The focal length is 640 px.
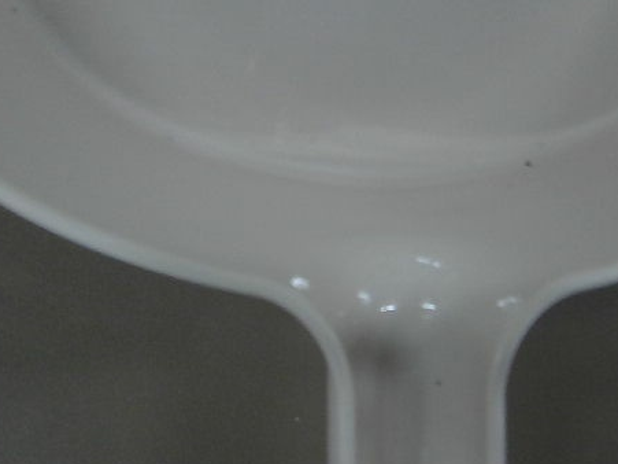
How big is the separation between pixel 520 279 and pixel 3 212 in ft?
0.429

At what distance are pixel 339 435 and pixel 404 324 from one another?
0.96 inches

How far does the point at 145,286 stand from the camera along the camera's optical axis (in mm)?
178

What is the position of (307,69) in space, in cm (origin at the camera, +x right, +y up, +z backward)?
(0.0, 4.1, -15.8)

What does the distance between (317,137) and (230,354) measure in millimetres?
68

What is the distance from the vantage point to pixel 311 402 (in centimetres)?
18.9

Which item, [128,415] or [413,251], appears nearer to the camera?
[413,251]

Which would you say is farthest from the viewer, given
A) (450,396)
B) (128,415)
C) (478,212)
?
(128,415)

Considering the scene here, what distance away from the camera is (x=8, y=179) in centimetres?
10.7

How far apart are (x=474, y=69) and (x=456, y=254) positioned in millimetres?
57

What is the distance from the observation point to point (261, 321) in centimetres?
18.1

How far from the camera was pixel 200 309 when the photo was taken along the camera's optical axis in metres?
0.180

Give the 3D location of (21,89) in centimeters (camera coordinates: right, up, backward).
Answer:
(-5.8, 2.9, -13.3)

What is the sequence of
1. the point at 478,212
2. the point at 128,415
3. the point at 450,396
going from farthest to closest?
1. the point at 128,415
2. the point at 478,212
3. the point at 450,396

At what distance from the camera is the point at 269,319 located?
0.181m

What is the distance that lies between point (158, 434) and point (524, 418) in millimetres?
110

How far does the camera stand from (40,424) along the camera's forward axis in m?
0.188

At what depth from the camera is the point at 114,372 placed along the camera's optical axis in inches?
7.27

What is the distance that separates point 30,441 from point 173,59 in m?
0.116

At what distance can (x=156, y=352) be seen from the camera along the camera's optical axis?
183mm

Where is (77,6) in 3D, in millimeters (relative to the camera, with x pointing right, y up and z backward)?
(-54, 53, -151)

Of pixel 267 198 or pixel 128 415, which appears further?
pixel 128 415

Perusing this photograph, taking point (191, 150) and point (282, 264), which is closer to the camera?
point (282, 264)
